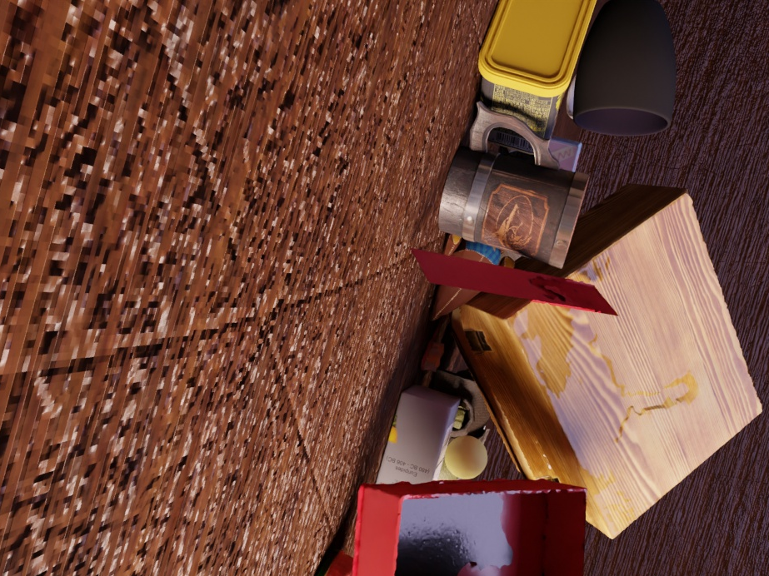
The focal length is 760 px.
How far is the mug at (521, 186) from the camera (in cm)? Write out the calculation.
Edges: (450, 164), (582, 204)
Physical span ≈ 11.3 cm
Span in pixels = √((582 − 450)² + (204 − 164)²) = 138 px
Distance from the camera = focal length × physical span ÷ span in pixels = 760 × 11.3 ÷ 138 = 62.2 cm
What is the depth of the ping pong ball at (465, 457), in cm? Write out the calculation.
Edges: (443, 457), (488, 457)
Physical span ≈ 4.1 cm
Span in pixels = 488 − 443 = 45 px
Distance from the camera = focal length × physical span ÷ span in pixels = 760 × 4.1 ÷ 45 = 69.2 cm
